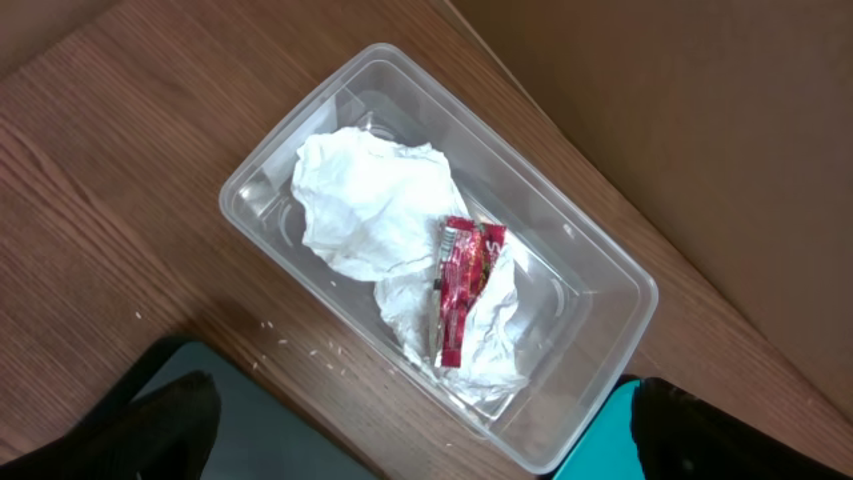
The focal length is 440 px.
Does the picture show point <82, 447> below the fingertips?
yes
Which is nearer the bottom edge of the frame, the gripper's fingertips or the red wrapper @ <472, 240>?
the gripper's fingertips
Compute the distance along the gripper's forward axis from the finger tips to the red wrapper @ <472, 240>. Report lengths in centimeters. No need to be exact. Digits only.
29
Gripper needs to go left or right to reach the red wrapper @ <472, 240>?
right
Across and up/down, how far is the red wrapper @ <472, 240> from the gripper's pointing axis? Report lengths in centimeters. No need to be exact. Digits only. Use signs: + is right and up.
4, -10
